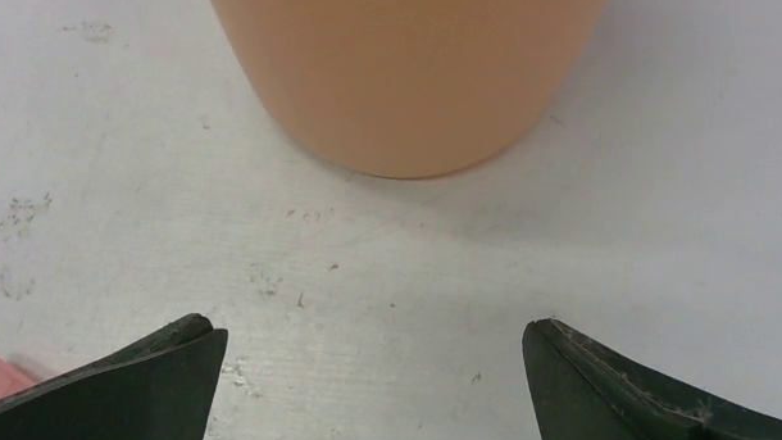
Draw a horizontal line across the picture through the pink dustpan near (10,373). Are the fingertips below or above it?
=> above
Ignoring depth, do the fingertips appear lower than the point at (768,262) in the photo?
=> yes
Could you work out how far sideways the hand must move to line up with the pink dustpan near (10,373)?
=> 21.0 cm to the left
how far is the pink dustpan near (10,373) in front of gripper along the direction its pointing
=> 7.2 cm
